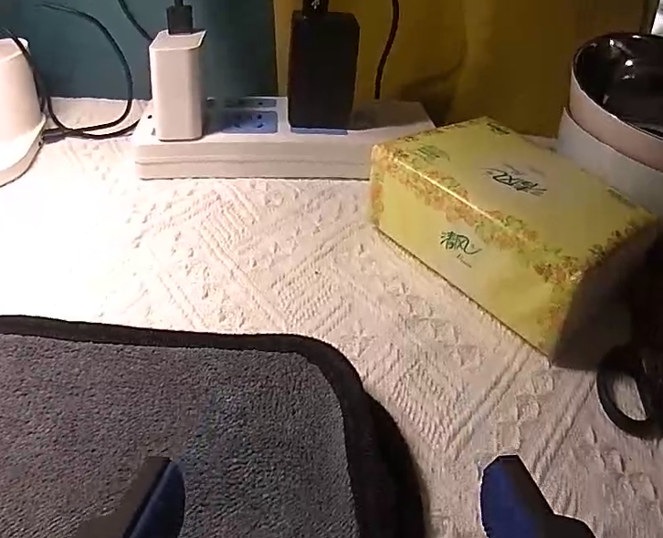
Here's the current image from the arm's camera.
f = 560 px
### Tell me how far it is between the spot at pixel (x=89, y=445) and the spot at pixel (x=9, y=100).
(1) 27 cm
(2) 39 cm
1

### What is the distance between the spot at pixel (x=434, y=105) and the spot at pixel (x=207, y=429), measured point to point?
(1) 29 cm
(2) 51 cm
1

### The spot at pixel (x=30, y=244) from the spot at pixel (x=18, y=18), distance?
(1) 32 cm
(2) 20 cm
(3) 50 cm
2

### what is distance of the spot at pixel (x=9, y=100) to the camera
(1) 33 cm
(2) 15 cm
1

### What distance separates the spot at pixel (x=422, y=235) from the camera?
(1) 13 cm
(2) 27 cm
2

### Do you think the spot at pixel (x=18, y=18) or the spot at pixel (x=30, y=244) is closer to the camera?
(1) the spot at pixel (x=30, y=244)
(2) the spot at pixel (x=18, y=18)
1

